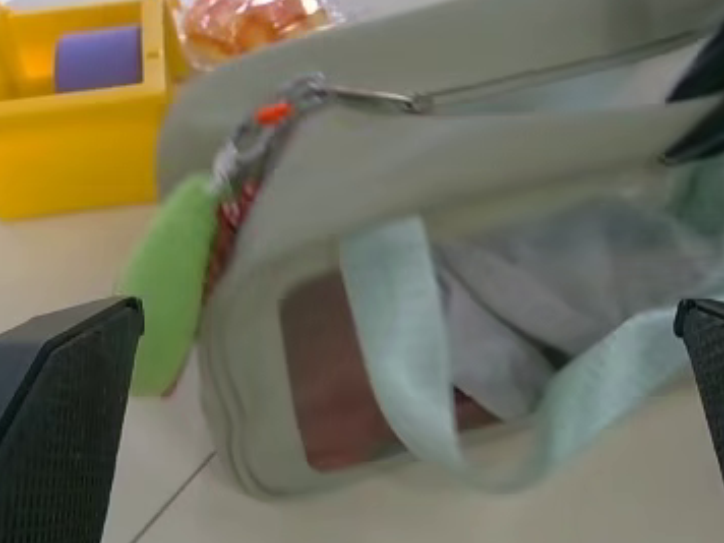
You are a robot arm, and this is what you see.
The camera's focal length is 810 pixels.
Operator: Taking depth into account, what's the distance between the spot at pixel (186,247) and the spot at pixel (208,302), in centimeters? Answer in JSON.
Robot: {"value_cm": 1.9}
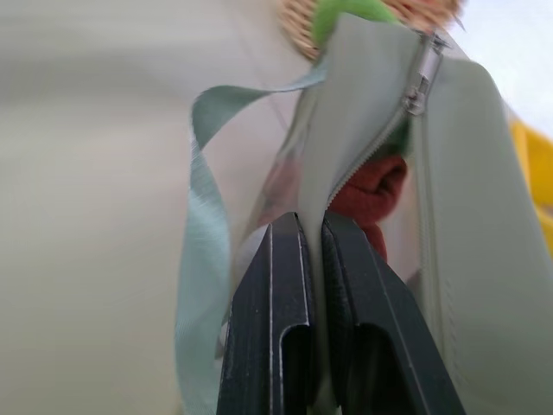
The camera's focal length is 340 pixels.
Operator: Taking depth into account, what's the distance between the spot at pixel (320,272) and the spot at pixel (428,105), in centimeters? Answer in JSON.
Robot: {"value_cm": 6.6}
